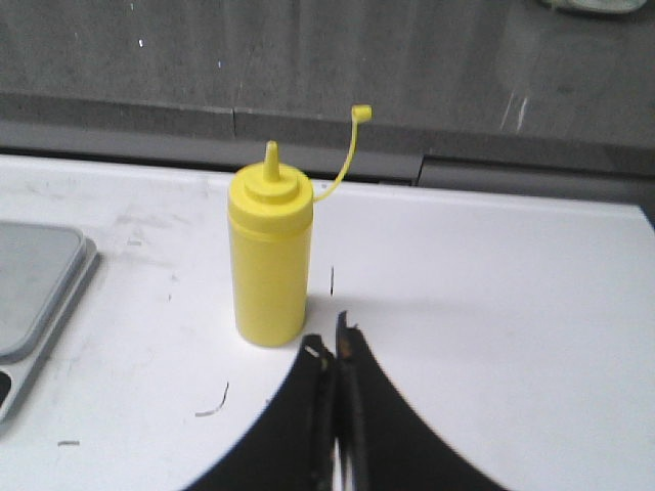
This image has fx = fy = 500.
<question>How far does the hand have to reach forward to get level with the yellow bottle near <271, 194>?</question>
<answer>0.224 m</answer>
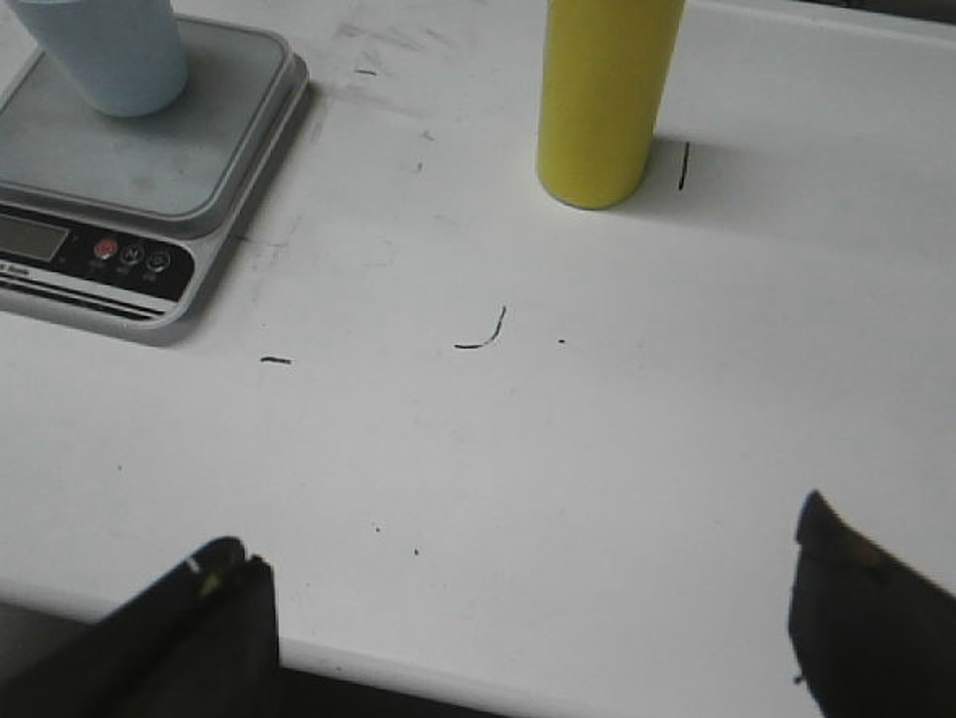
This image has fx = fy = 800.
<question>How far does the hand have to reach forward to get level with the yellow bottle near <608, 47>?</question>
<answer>0.287 m</answer>
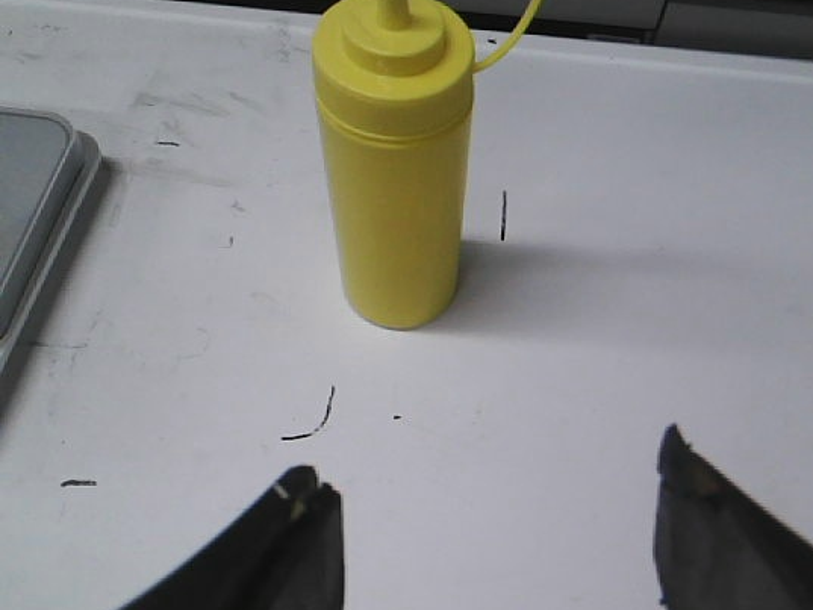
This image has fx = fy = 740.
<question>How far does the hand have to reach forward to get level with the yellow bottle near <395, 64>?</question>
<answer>0.181 m</answer>
